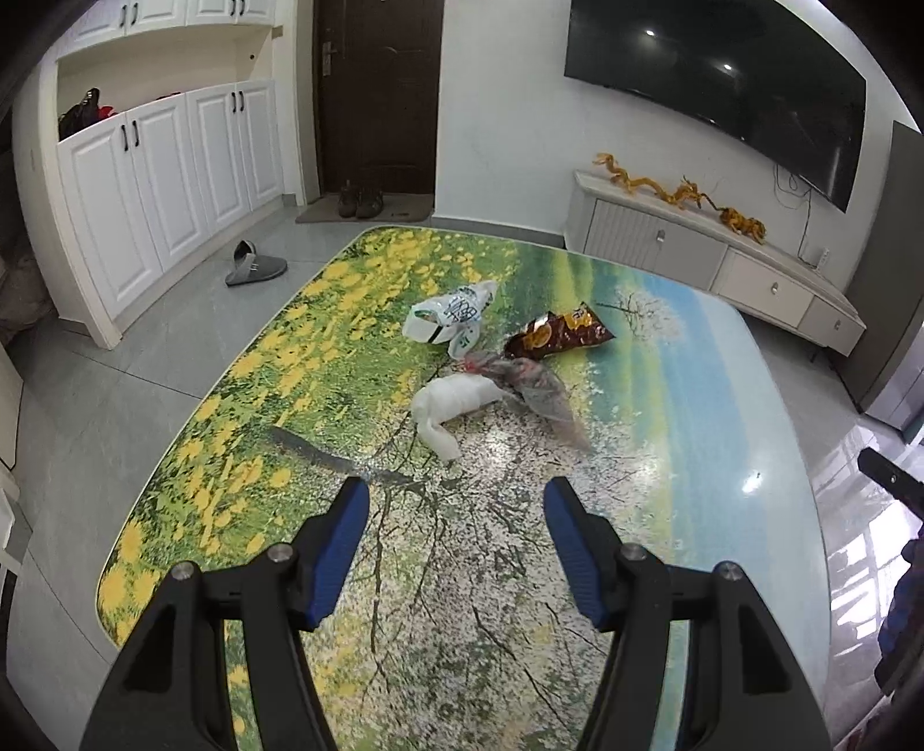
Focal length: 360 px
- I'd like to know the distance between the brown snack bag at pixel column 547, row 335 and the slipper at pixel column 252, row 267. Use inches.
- 54.9 in
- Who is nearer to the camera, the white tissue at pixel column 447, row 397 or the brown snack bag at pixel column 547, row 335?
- the white tissue
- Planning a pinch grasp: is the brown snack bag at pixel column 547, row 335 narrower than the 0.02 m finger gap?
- no
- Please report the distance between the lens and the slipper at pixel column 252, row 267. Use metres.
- 1.228 m
